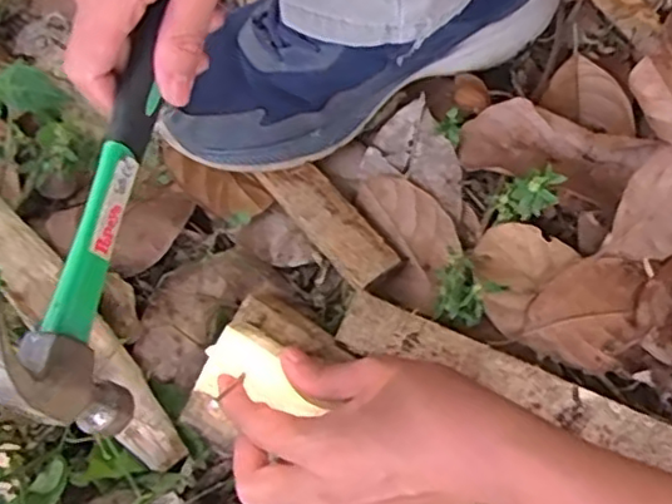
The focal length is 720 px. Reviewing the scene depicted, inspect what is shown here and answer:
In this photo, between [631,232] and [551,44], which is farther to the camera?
[551,44]

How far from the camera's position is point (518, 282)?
450 mm

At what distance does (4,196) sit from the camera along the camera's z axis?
46.4cm

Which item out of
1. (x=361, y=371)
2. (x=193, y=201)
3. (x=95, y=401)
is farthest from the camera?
(x=193, y=201)

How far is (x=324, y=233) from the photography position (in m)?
0.462

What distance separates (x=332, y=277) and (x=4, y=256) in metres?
0.202

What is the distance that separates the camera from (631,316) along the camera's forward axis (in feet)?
1.448

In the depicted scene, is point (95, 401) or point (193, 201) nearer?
point (95, 401)

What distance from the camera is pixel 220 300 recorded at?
45.7 centimetres

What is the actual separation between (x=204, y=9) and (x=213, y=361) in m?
0.188

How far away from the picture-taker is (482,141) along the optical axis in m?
0.479

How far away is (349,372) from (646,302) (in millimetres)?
207

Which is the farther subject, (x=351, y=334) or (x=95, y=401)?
(x=351, y=334)

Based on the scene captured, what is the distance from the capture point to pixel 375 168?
48.6 centimetres

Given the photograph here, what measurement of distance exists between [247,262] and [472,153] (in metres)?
0.166

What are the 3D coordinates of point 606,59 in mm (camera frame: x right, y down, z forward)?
(188, -134, 499)

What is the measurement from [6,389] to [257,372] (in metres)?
0.150

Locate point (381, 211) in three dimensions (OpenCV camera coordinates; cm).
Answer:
(3.1, -2.7, 48.0)

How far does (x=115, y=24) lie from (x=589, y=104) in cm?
31.8

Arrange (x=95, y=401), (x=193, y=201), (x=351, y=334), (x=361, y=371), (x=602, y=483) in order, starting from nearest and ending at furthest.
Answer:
(x=602, y=483) < (x=95, y=401) < (x=361, y=371) < (x=351, y=334) < (x=193, y=201)

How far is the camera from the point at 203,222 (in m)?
0.480

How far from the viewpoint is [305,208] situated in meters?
0.468

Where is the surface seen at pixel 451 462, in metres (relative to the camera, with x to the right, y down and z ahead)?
(0.051, 0.093, 0.318)
